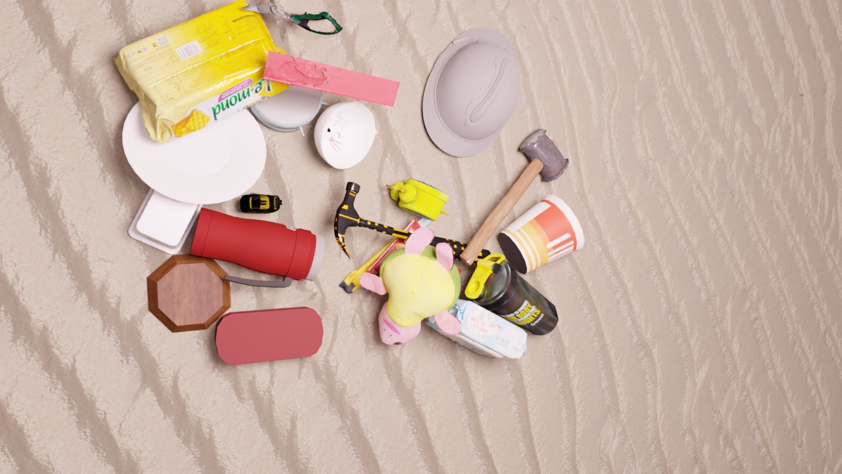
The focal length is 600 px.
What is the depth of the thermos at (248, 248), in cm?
96.9
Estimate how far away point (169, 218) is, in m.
0.91
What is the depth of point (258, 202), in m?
0.96
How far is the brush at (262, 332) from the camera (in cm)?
100.1
